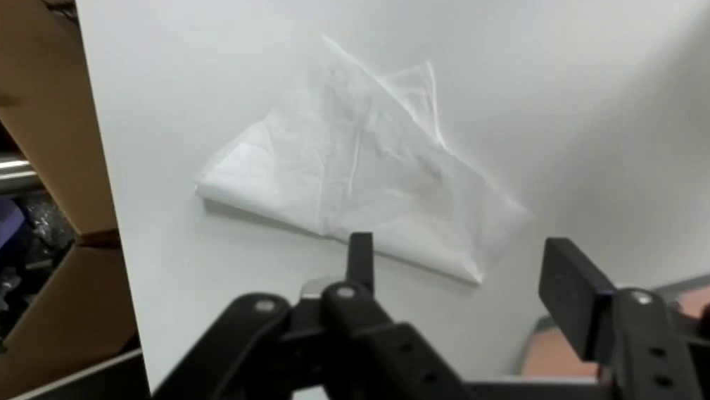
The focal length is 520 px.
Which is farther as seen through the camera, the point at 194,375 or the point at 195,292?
the point at 195,292

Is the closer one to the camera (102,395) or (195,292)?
(195,292)

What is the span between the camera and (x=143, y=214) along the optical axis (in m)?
0.461

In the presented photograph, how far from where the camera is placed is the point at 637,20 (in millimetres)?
297

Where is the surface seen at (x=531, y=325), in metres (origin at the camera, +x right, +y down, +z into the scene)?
(0.114, 0.081, 0.330)

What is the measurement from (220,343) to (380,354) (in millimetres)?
33

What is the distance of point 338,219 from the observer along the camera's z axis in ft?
1.256

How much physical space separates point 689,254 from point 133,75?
0.443 m

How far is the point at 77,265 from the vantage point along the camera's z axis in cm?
92.1

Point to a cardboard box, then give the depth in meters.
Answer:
(53, 107), 1.055 meters

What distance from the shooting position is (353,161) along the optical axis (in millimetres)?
376

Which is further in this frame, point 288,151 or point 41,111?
point 41,111

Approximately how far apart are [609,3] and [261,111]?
25.0 centimetres

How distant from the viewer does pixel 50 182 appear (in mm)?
912

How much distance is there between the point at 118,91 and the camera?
0.467 m

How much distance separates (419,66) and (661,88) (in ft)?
0.482

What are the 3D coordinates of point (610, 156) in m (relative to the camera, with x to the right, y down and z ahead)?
(0.153, -0.026, 0.306)

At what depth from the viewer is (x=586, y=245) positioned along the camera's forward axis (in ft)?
1.030
